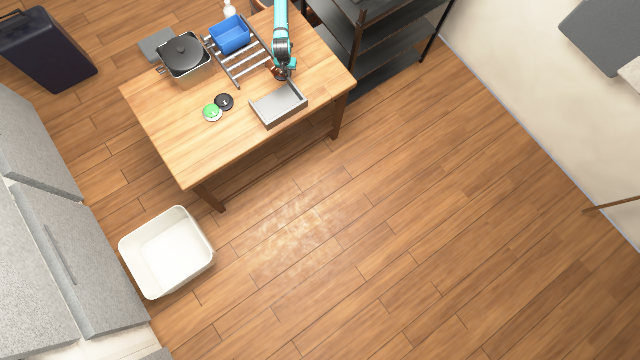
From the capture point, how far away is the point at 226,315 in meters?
2.294

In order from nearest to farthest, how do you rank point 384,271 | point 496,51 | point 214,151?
1. point 214,151
2. point 384,271
3. point 496,51

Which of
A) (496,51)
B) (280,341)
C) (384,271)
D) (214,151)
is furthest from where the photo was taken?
(496,51)

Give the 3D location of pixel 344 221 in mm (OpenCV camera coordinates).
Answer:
(179, 302, 2511)

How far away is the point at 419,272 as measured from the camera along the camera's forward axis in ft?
7.989

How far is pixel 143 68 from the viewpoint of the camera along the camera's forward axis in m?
2.781

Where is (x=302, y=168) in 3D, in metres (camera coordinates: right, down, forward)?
(-0.133, -0.087, 2.609)

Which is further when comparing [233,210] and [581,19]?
[233,210]

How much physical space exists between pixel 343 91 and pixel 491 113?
5.147ft

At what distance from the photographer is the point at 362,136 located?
8.884 ft

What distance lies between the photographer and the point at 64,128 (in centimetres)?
260.5

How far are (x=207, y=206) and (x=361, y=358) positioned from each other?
1.481 meters

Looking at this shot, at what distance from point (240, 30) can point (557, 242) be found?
262.7cm

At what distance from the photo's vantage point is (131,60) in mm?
2796

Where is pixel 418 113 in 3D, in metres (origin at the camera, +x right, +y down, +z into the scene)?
(0.797, -0.538, 2.790)

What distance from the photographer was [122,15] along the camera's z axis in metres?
2.912

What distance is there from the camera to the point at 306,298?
92.47 inches

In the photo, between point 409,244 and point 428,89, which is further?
point 428,89

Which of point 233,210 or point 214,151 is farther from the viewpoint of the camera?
point 233,210

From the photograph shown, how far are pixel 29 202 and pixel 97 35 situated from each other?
1727 mm

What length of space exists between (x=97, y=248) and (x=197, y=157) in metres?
1.000

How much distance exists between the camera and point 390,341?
7.542 feet

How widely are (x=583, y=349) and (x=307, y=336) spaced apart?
1881mm
